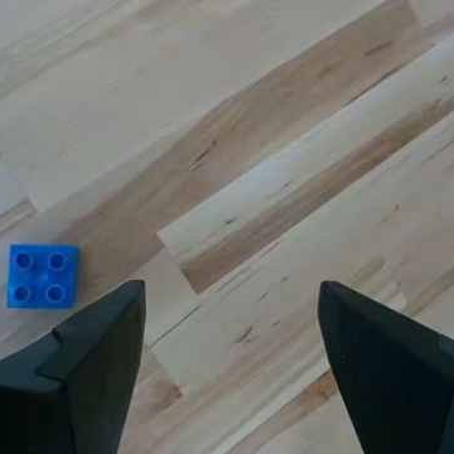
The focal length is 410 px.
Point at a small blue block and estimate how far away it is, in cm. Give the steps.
Position in the image: (43, 265)
Edges: (9, 276), (77, 276)
Span in pixels = 77 - 9 = 68 px
Physical span: about 3.2 cm
Distance = focal length * physical span / span in pixels = 410 * 3.2 / 68 = 19.3 cm
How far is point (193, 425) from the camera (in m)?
0.23
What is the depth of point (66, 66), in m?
0.22
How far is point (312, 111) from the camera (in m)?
0.25
